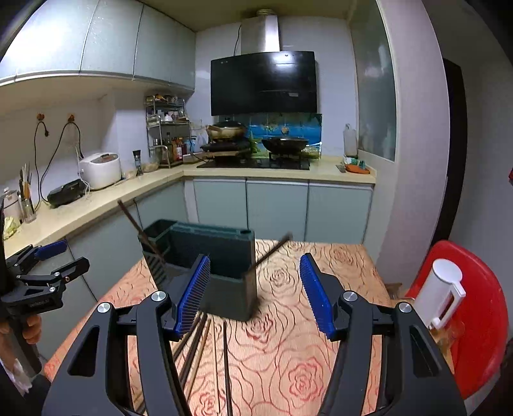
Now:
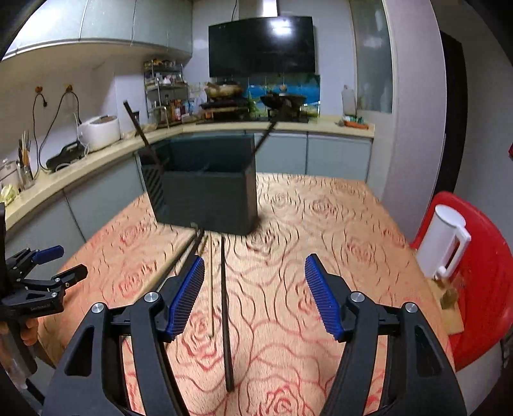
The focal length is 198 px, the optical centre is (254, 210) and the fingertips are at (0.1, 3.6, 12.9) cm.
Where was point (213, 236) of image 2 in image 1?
[215, 321]
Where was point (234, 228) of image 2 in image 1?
[235, 316]
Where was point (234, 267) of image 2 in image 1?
[236, 354]
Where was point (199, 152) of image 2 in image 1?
[200, 244]
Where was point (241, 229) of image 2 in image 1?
[241, 317]
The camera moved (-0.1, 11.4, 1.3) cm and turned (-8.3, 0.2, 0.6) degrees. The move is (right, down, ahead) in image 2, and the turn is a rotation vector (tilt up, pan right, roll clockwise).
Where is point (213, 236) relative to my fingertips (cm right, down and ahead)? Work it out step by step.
Same point in image 1: (215, 321)
Lens distortion: too large to triangulate
Depth ≈ 34.1 cm
Right of the camera ≈ -7.3 cm
Down from the camera ≈ 4.7 cm
Offset = (right, down, depth) - fingertips = (-7.3, 4.7, 34.1) - (0.1, 3.6, 12.9) = (-7.4, 1.1, 21.2) cm
Between the fingers? no
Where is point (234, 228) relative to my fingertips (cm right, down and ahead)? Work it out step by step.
Same point in image 1: (235, 316)
Lens distortion: too large to triangulate
Depth ≈ 33.5 cm
Right of the camera ≈ -3.4 cm
Down from the camera ≈ 3.2 cm
Offset = (right, down, depth) - fingertips = (-3.4, 3.2, 33.5) - (0.1, 3.6, 12.9) = (-3.5, -0.4, 20.6) cm
Between the fingers? no
